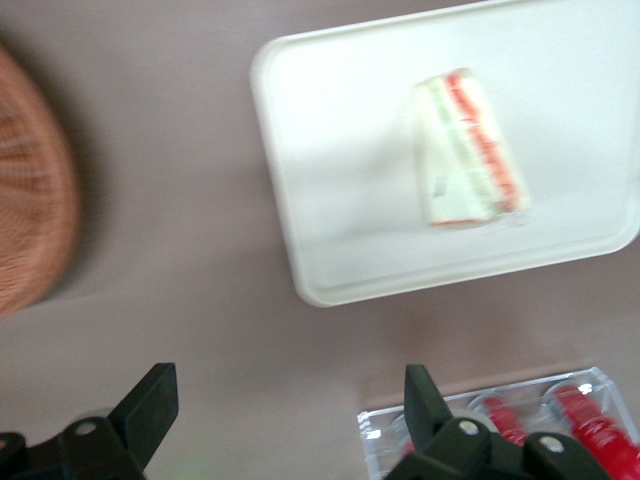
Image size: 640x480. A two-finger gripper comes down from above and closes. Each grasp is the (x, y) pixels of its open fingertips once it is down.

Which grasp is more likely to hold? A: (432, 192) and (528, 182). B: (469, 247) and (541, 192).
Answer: A

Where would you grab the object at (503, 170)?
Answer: [[445, 177], [514, 166]]

